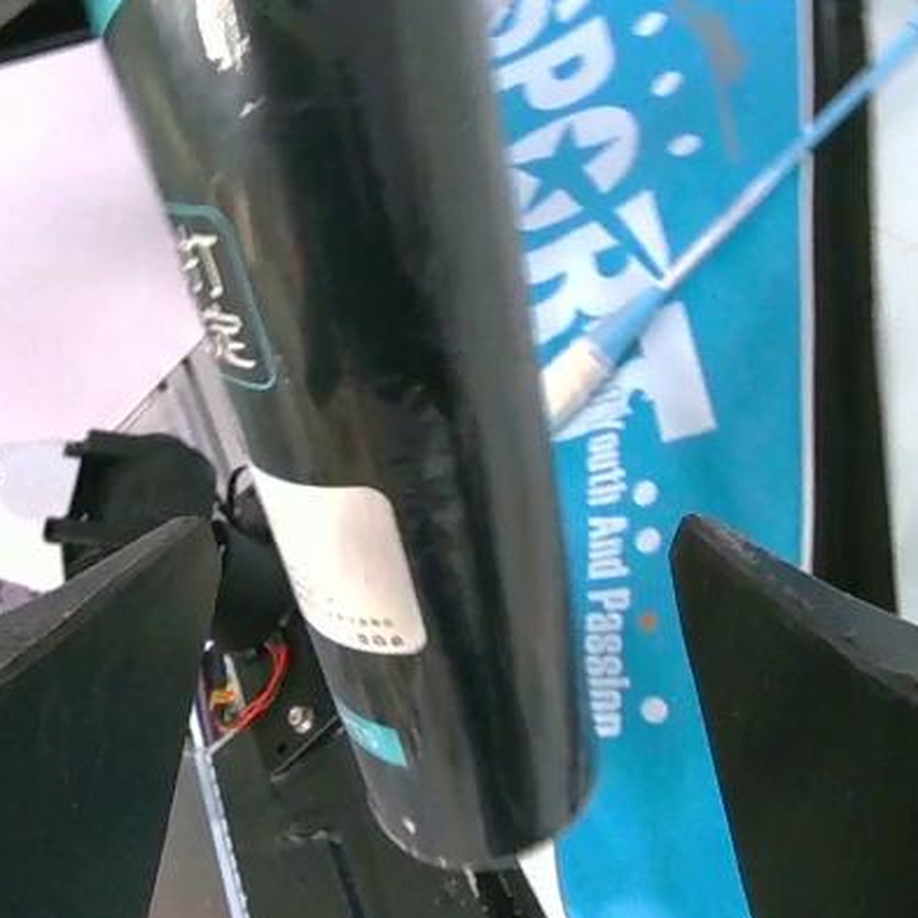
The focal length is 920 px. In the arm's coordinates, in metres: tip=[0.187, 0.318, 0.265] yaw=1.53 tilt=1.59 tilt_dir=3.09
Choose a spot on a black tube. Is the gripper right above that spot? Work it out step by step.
Black tube: at (290, 22)
Where the gripper would land: (881, 868)
Offset right in the picture: about 0.020 m, ignoring height (the point only appears left of the landing spot because of the viewpoint)
Offset up in the picture: about 0.046 m
Picture right, in the arm's axes = (cos(yaw), sin(yaw)) = (cos(1.53), sin(1.53)) = (0.041, 0.999)
Picture up, in the arm's axes = (-sin(yaw), cos(yaw)) = (-0.999, 0.041)
Move = offset right * picture right + offset up * picture up = 0.020 * (0.041, 0.999) + 0.046 * (-0.999, 0.041) = (-0.045, 0.022) m
Goal = tip + move = (0.187, 0.318) + (-0.045, 0.022) = (0.142, 0.340) m
Distance to move = sqrt((-0.045)^2 + 0.022^2) = 0.050 m
Lined up (within 0.02 m)? 0.050 >= 0.02, so no
